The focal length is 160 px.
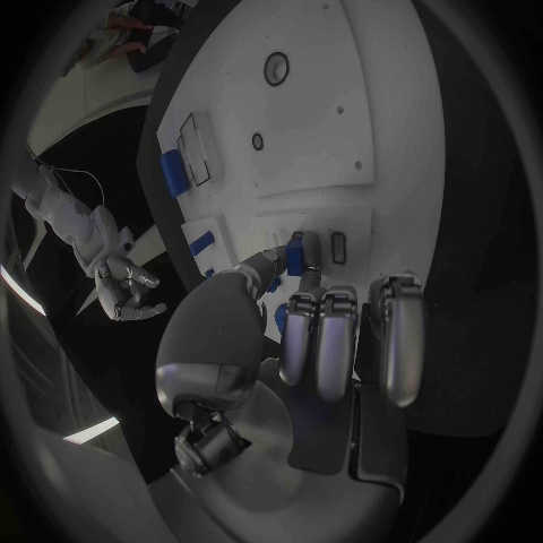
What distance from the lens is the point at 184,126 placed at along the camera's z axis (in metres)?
0.132

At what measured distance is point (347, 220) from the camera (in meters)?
0.103

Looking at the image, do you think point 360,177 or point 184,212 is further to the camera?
point 184,212

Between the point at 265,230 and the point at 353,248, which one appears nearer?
the point at 353,248

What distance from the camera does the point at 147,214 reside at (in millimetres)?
965

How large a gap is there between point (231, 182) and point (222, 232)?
63 millimetres

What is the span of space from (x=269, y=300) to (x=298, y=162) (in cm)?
17.1

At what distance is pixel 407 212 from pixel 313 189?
0.073 meters

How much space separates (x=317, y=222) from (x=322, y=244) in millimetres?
17

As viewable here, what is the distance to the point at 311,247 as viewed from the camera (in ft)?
0.391

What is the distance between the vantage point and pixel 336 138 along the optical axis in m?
0.080

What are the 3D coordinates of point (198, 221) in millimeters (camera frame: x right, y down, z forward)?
(-122, -66, 229)

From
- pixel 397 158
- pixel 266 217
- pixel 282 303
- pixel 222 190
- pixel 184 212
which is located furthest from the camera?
pixel 184 212

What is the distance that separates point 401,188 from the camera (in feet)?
0.246

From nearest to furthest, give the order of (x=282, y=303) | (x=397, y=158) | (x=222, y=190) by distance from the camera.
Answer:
(x=397, y=158), (x=222, y=190), (x=282, y=303)

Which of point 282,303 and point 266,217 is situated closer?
point 266,217

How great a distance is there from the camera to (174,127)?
0.560 feet

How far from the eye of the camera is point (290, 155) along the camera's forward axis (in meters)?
0.104

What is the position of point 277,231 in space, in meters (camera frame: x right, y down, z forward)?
(0.004, -0.032, 0.149)

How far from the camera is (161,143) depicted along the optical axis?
0.210 m

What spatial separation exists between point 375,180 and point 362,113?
0.037 m

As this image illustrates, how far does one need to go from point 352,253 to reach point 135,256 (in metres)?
1.458

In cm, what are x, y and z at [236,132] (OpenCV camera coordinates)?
(-3.6, -11.0, 12.7)
